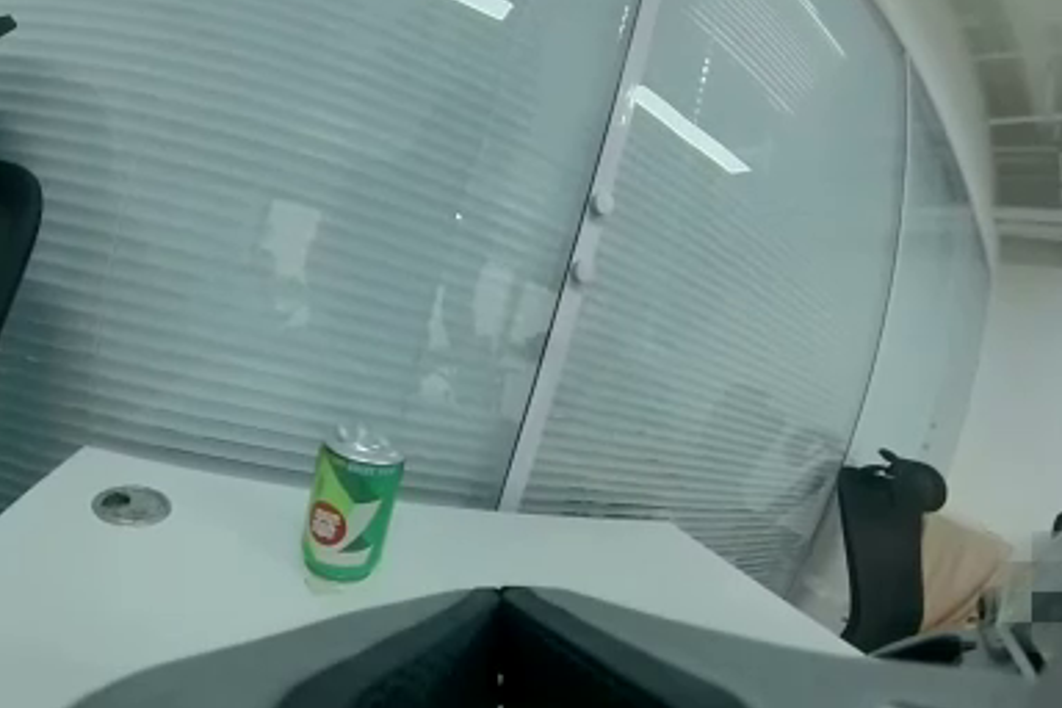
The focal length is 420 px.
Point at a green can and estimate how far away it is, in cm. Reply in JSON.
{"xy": [358, 468], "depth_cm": 27.5}
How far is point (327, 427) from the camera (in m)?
0.47
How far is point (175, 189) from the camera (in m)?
0.35
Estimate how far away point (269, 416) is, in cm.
44.3
